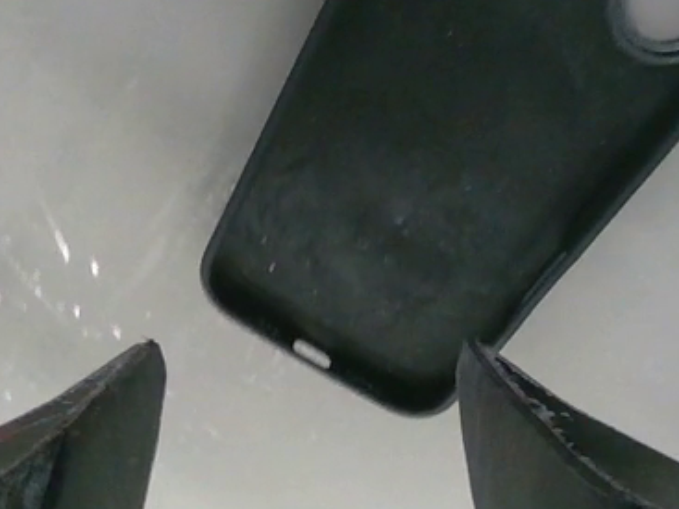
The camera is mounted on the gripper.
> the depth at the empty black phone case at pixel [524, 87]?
152 mm.
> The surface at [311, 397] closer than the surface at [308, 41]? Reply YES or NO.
NO.
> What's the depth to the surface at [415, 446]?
215 mm.
